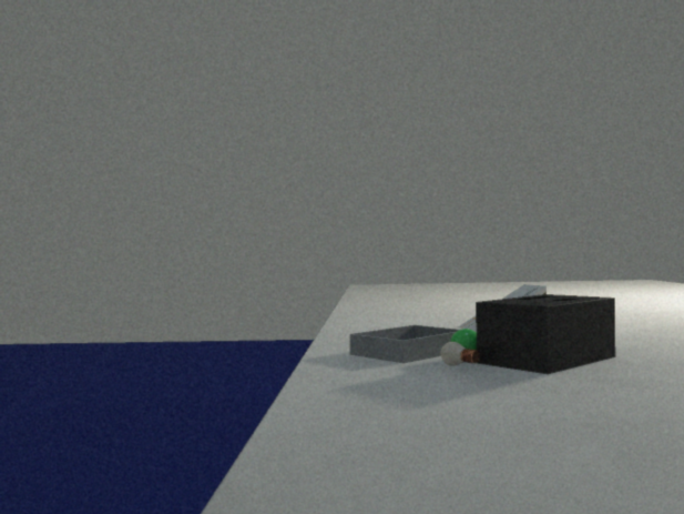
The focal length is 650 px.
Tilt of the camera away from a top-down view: 89 degrees
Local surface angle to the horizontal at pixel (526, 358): 90 degrees
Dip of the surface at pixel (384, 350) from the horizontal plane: 90 degrees
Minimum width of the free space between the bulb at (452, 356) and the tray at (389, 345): 29 mm
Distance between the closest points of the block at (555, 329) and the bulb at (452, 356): 13 mm
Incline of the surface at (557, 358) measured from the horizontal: 90 degrees
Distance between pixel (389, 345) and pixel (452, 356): 66 mm
